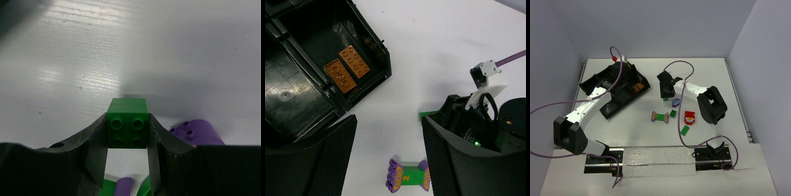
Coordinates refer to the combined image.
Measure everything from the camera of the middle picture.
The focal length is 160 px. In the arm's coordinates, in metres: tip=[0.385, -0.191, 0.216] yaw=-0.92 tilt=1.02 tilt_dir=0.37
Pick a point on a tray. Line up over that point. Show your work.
Tray: pixel (289, 94)
Spot straight below the gripper: (352, 113)
Gap right in the image: about -0.115 m
Gap up in the image: about 0.034 m
Image right, in the arm's axes = (cos(yaw), sin(yaw)) = (cos(-0.92), sin(-0.92)) = (0.606, -0.796)
Image up, in the arm's axes = (-sin(yaw), cos(yaw)) = (0.796, 0.606)
Move = gap right * image right + gap up * image up = -0.115 * (0.606, -0.796) + 0.034 * (0.796, 0.606) = (-0.043, 0.112) m
Goal = tip + move = (0.385, -0.191) + (-0.043, 0.112) = (0.342, -0.079) m
Length of the move = sqrt((-0.043)^2 + 0.112^2) = 0.120 m
Already lined up (within 0.02 m)? 0.120 >= 0.02, so no
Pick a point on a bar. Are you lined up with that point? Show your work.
Bar: pixel (407, 176)
Spot straight below the gripper: (352, 113)
Gap right in the image: about 0.120 m
Gap up in the image: about -0.136 m
Image right, in the arm's axes = (cos(yaw), sin(yaw)) = (cos(-0.92), sin(-0.92)) = (0.606, -0.796)
Image up, in the arm's axes = (-sin(yaw), cos(yaw)) = (0.796, 0.606)
Move = gap right * image right + gap up * image up = 0.120 * (0.606, -0.796) + (-0.136) * (0.796, 0.606) = (-0.036, -0.178) m
Goal = tip + move = (0.385, -0.191) + (-0.036, -0.178) = (0.349, -0.369) m
Length of the move = sqrt((-0.036)^2 + (-0.178)^2) = 0.182 m
Lined up (within 0.02 m)? 0.182 >= 0.02, so no
